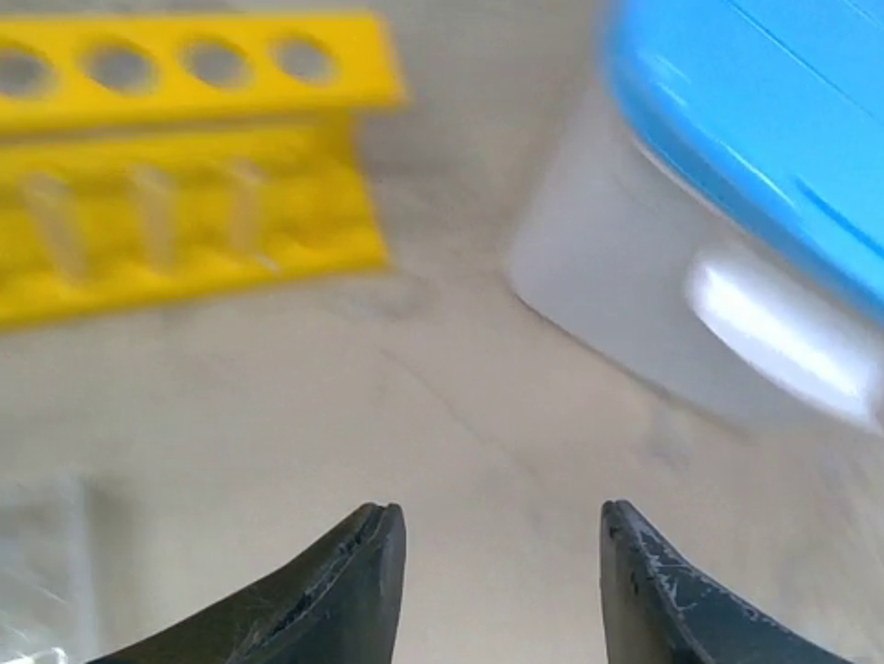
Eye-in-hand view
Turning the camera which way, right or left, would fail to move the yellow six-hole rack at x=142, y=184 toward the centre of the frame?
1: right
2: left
1
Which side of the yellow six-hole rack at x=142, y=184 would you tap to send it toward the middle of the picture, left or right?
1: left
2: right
1
